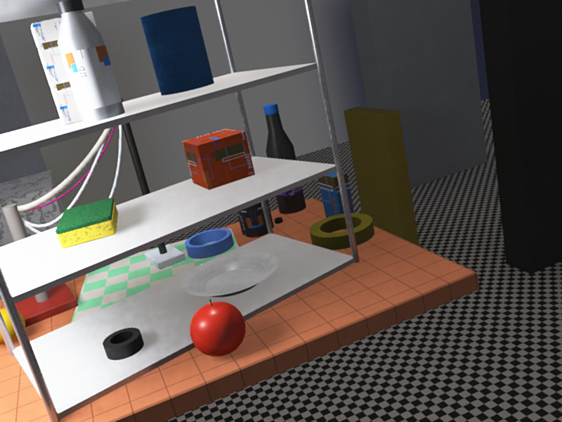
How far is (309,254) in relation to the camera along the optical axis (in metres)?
0.992

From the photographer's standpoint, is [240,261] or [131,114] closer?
[131,114]

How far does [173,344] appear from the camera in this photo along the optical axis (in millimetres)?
791

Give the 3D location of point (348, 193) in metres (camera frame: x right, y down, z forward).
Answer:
(0.129, -0.034, 1.110)

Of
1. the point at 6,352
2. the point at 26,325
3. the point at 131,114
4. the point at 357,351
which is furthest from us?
the point at 357,351

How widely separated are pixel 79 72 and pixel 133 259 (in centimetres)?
55.7

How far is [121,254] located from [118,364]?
0.534 ft

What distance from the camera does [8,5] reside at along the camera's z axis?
660mm

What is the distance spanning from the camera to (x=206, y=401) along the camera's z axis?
70.8 centimetres

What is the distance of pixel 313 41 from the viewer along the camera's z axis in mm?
834

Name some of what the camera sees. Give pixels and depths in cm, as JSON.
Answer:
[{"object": "plate", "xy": [230, 274], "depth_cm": 97.1}, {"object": "mug", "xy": [177, 50], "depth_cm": 84.5}, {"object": "sponge", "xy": [87, 223], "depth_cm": 77.7}]

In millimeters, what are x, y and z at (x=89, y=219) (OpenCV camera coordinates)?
(-260, 11, 791)

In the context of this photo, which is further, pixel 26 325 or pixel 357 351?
pixel 357 351

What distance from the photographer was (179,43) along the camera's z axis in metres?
0.843

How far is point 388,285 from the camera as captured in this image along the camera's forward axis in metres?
0.841

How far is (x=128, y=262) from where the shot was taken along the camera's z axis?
3.844ft

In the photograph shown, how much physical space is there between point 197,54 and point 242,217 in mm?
377

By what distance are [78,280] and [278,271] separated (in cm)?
43.2
